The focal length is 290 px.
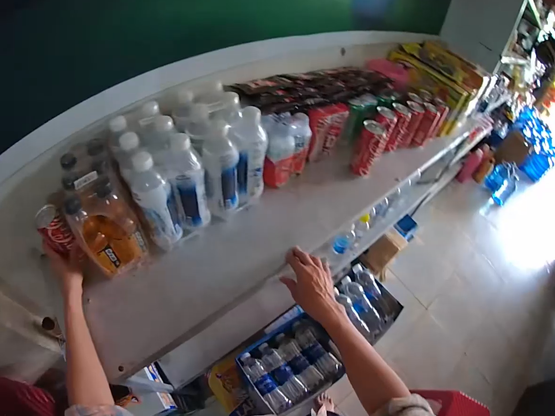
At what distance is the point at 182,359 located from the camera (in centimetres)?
77.1

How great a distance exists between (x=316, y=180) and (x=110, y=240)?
483 millimetres

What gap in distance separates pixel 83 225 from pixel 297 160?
468 millimetres

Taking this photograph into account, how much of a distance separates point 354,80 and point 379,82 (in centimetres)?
8.9

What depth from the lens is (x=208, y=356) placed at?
794 mm

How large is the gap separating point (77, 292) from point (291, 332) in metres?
0.639

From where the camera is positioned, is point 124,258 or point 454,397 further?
point 454,397

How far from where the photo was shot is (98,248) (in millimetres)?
403

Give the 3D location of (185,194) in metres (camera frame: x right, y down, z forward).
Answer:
(-0.155, -0.025, 0.476)

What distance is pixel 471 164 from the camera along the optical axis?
89.92 inches

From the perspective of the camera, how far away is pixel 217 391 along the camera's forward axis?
1.050 meters

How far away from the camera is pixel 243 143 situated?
1.629ft

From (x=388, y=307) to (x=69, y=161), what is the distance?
0.995 m

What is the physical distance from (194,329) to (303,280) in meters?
0.206

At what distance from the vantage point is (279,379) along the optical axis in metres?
0.731

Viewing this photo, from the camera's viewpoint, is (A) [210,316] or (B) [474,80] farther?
(B) [474,80]

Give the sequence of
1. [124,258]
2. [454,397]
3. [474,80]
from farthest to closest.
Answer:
[474,80] > [454,397] > [124,258]

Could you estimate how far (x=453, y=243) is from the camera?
2.052m

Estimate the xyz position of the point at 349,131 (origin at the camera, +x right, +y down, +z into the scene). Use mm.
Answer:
(196, -215, 765)

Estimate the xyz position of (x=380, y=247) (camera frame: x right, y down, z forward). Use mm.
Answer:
(493, 178, 1315)

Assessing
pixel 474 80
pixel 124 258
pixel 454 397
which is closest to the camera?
pixel 124 258

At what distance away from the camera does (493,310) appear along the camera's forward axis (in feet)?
5.021
